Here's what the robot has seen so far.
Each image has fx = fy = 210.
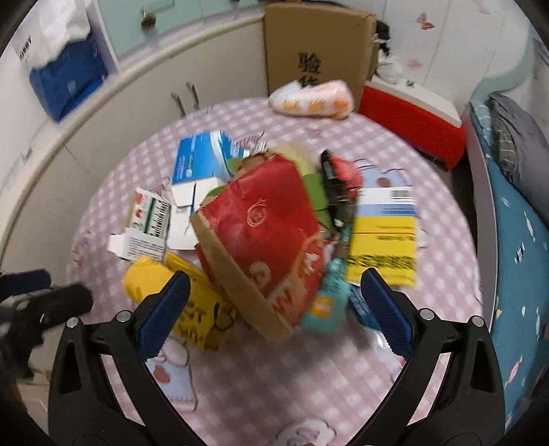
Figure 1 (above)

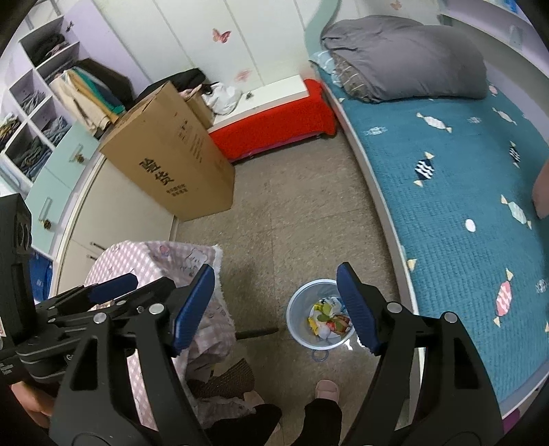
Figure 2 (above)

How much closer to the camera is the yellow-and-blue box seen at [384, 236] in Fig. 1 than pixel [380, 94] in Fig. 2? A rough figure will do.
58 cm.

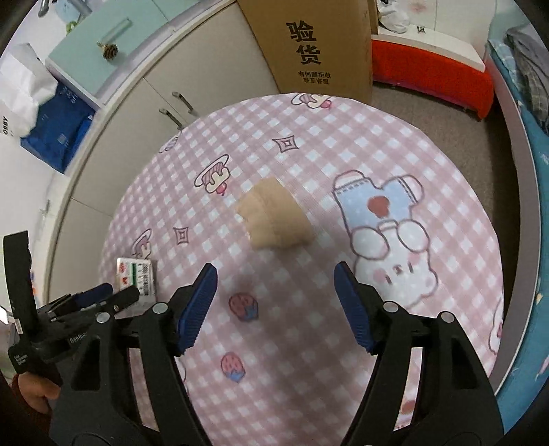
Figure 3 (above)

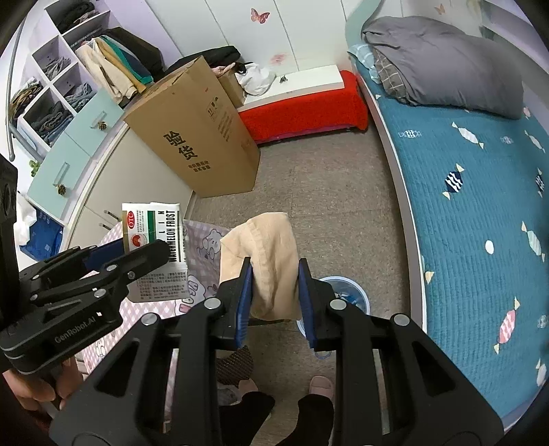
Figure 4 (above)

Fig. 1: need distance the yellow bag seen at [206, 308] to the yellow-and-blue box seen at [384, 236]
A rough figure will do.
15 cm.

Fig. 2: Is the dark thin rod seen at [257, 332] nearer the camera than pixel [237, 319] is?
Yes.

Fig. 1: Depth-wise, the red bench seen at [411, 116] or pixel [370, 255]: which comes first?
Pixel [370, 255].

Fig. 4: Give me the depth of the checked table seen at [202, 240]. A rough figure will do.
57 cm.

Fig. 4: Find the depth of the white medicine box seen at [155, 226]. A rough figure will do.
13 cm.

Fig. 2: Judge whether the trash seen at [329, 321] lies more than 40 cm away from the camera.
Yes.

